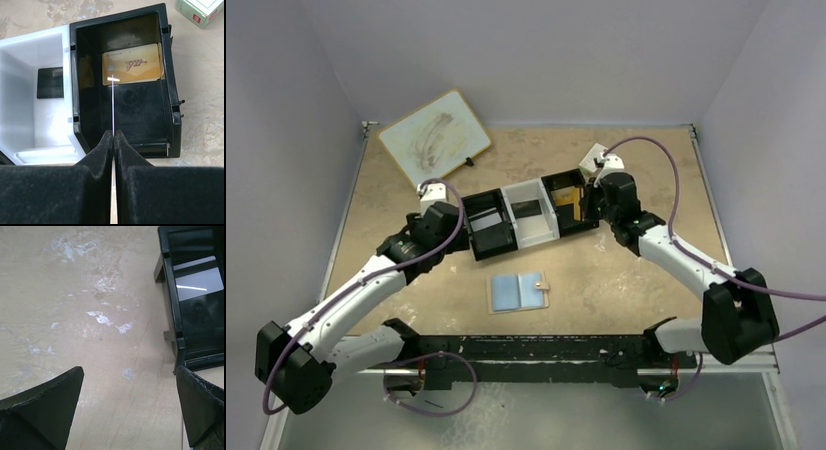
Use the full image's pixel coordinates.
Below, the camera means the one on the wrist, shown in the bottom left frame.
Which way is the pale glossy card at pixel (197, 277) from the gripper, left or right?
The pale glossy card at pixel (197, 277) lies to the gripper's right.
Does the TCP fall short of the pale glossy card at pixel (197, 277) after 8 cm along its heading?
yes
